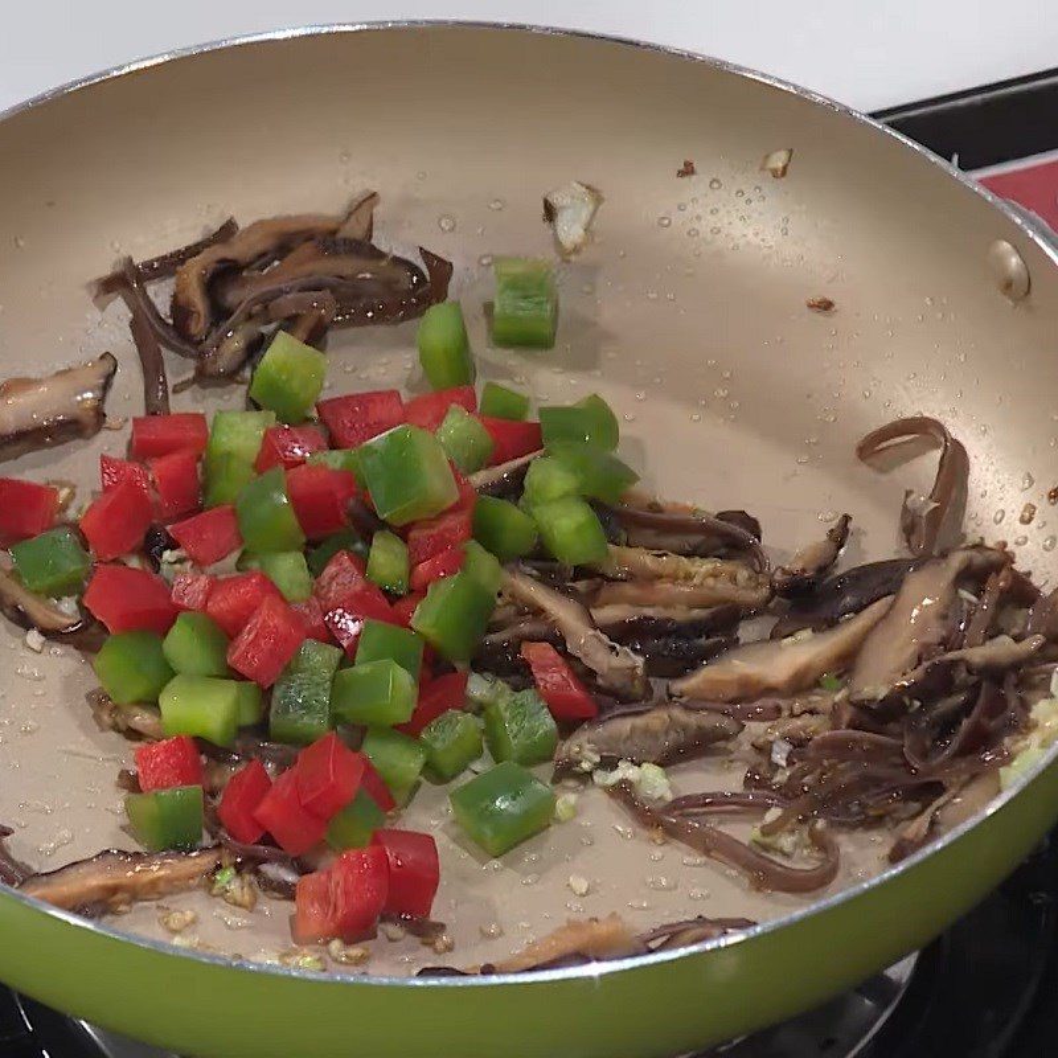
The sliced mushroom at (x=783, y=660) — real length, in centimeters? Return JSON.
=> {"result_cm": 4.6}
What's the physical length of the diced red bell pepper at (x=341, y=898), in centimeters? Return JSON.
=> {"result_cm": 2.2}
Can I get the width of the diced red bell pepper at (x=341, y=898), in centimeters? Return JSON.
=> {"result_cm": 1.5}
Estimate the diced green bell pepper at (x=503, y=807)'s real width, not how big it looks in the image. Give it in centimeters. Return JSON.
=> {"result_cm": 1.6}
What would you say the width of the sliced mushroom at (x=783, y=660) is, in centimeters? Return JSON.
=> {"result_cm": 1.1}
